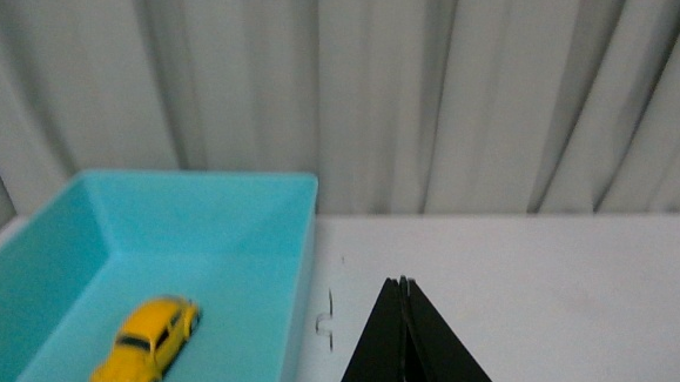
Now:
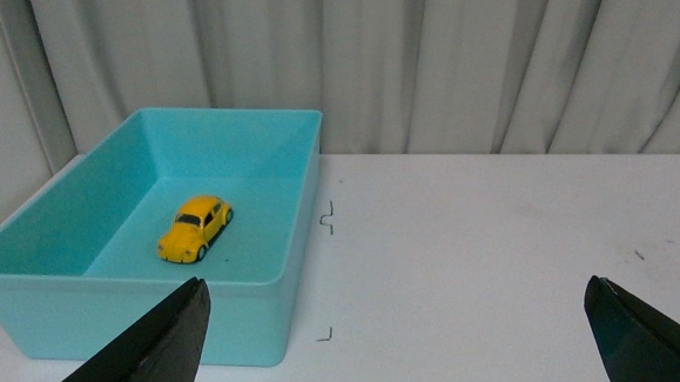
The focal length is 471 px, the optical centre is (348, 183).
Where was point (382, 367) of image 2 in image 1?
out of view
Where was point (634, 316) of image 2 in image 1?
on the gripper
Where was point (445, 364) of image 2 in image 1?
out of view
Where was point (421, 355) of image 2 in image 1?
out of view
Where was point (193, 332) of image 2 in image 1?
on the gripper
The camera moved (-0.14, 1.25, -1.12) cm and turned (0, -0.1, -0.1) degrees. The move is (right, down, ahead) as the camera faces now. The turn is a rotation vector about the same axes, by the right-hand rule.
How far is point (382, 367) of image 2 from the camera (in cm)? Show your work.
Match in image 1: out of view, so can't triangulate
Depth by eye ≈ 38.6 cm
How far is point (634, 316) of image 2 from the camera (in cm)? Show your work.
Match in image 1: it moves with the camera, so can't triangulate
Depth by eye ≈ 8.5 cm
